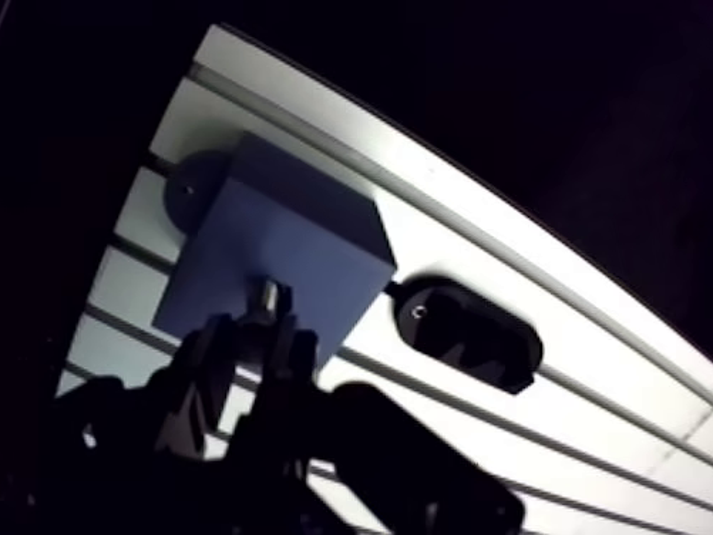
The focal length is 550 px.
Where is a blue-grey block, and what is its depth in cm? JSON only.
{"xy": [292, 226], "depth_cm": 20.2}
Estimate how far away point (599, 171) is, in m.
1.261
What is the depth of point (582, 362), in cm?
34.2
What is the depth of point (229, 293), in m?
0.213
